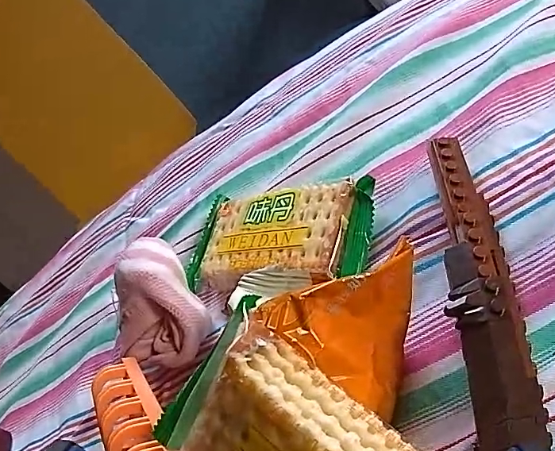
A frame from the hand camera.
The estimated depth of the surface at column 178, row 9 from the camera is 79.2 cm.
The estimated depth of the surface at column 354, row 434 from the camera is 10.1 cm.
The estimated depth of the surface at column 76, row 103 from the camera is 89.3 cm.
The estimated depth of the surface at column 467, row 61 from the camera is 24.0 cm.
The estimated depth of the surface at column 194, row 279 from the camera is 25.4 cm.
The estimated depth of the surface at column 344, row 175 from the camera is 24.7 cm.
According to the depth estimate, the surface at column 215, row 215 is 27.0 cm from the camera.
